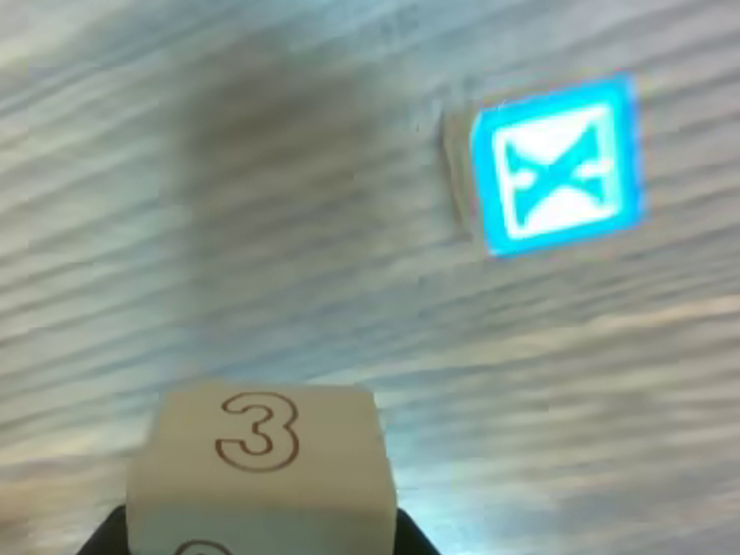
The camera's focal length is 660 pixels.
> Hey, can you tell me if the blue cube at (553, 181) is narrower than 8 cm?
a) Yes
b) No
a)
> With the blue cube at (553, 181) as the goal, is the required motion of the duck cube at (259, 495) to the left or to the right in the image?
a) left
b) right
b)
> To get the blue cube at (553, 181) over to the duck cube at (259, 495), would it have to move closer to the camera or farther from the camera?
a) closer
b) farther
a)
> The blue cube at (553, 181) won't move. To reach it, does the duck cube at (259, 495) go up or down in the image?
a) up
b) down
a)
